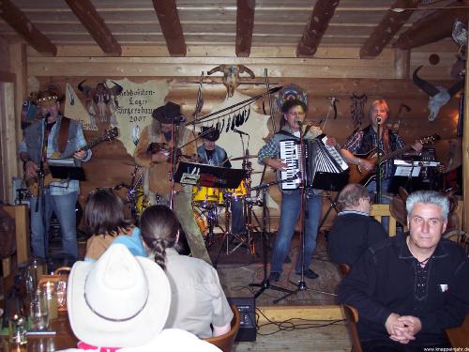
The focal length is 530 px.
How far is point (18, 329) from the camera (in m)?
2.096
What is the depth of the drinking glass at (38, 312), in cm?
213.0
